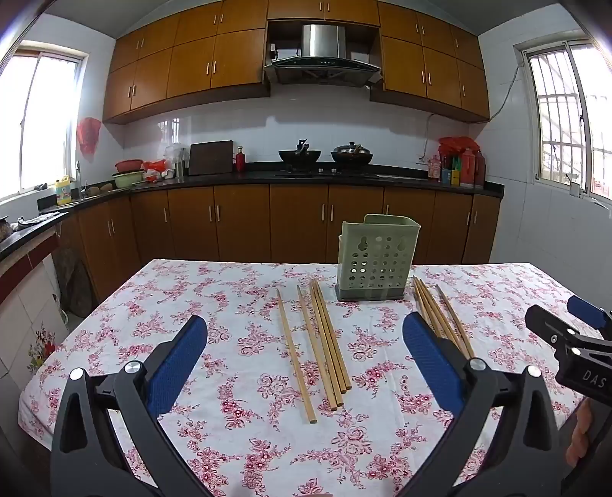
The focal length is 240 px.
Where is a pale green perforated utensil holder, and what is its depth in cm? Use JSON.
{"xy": [376, 258], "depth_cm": 37.7}
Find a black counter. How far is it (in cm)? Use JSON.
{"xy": [306, 175], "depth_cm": 150.1}
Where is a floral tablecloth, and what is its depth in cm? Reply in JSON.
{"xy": [237, 343], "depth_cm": 29.4}
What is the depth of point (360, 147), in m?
1.577
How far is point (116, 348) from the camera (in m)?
0.237
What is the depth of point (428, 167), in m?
1.909
